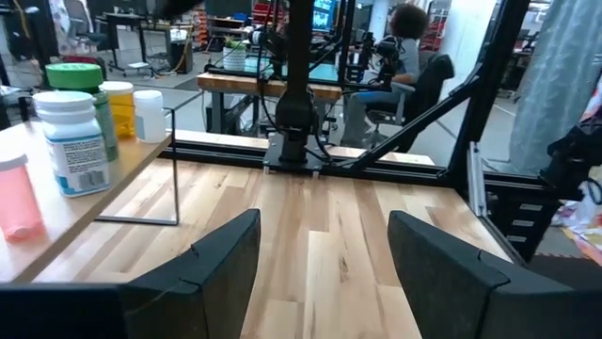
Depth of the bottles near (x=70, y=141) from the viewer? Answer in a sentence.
The bottles near (x=70, y=141) lie at roughly 0.250 m from the camera.

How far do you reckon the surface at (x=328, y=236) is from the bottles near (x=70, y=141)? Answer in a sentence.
The direct distance between the surface at (x=328, y=236) and the bottles near (x=70, y=141) works out to 0.367 m.

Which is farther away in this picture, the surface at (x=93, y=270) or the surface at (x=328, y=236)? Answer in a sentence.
Comparing the surface at (x=328, y=236) and the surface at (x=93, y=270), the more distant object is the surface at (x=328, y=236).

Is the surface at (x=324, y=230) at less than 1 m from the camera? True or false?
true

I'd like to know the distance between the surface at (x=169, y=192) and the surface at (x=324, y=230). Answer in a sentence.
Measured point to point, the surface at (x=169, y=192) and the surface at (x=324, y=230) are 0.301 m apart.

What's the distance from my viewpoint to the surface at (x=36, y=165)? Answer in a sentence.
Measured from the camera, the surface at (x=36, y=165) is 0.318 m away.

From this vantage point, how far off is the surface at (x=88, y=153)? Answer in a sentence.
Seen from the camera, the surface at (x=88, y=153) lies at a depth of 0.263 m.

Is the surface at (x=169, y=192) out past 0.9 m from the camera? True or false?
false

